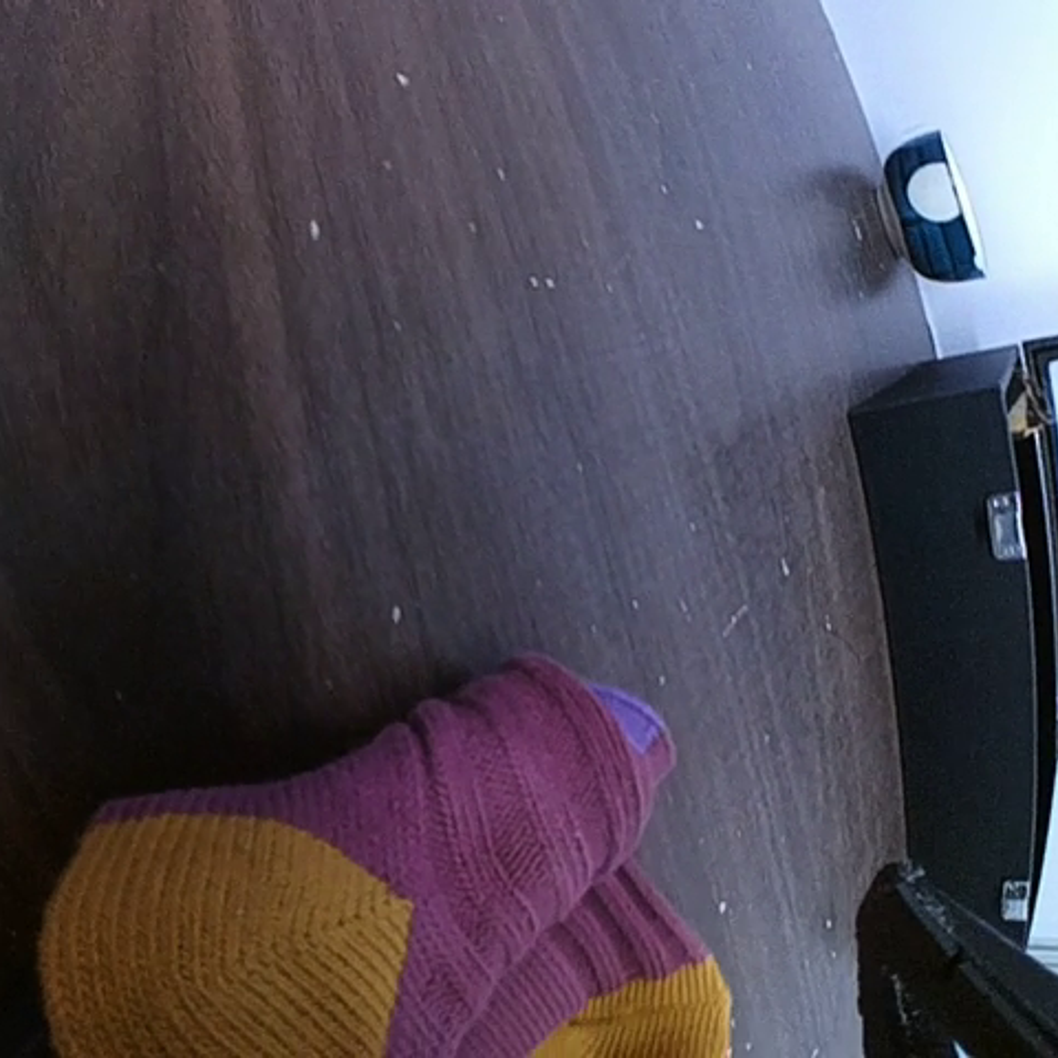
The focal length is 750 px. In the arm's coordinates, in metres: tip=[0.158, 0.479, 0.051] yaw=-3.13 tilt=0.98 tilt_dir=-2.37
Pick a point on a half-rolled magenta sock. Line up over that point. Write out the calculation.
Half-rolled magenta sock: at (344, 909)
Where the gripper would land: (519, 918)
Gap right in the picture ≈ -0.028 m
Gap up in the picture ≈ 0.007 m
Picture right, in the arm's axes = (cos(yaw), sin(yaw)) = (cos(-3.13), sin(-3.13)) = (-1.000, -0.012)
Picture up, in the arm's axes = (-sin(yaw), cos(yaw)) = (0.012, -1.000)
Move = gap right × picture right + gap up × picture up = -0.028 × (-1.000, -0.012) + 0.007 × (0.012, -1.000) = (0.028, -0.007) m
Target = tip + move = (0.158, 0.479) + (0.028, -0.007) = (0.186, 0.472) m
Length of the move = √(0.028² + (-0.007)²) = 0.029 m
Already lined up (within 0.02 m)? 0.029 ≥ 0.02, so no
